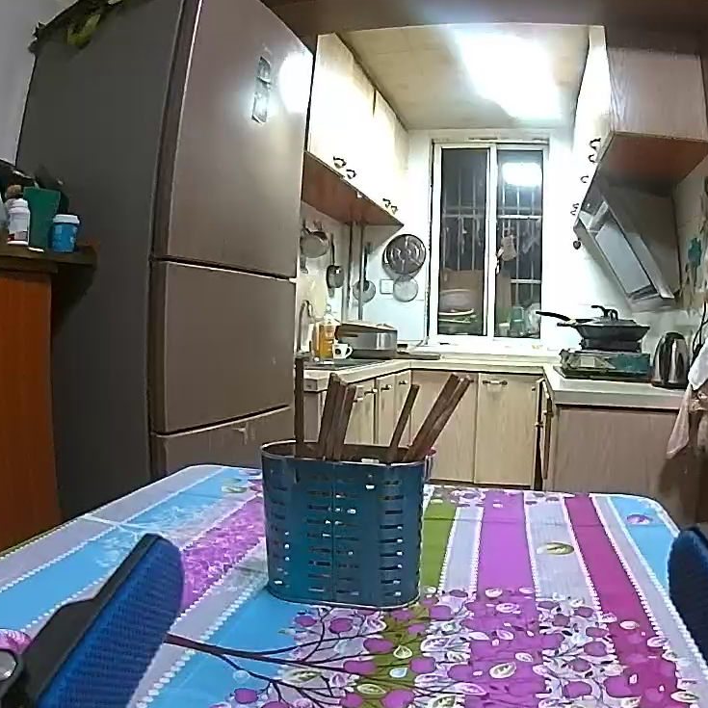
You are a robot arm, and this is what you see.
In this image, is the blue perforated utensil holder at x=340, y=526 narrower than 10 in? Yes
